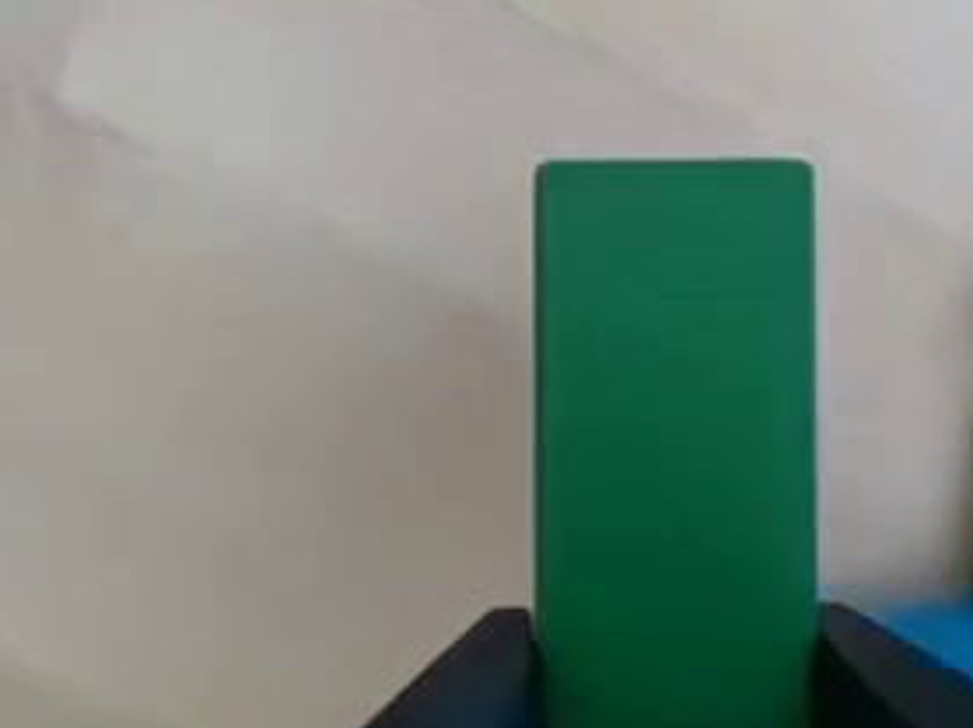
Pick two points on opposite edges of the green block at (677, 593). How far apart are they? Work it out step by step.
Real size ≈ 2.3 cm
Edges: (537, 593), (813, 593)
Size in pixels = 813 - 537 = 276 px
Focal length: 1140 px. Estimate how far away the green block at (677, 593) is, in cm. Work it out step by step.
Depth = focal length * real size / size in pixels = 1140 * 2.3 / 276 = 9.5 cm
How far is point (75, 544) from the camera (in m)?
0.20
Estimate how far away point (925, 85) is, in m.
0.19
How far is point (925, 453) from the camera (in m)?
0.20
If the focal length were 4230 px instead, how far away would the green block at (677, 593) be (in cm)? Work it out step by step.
Depth = focal length * real size / size in pixels = 4230 * 2.3 / 276 = 35.2 cm
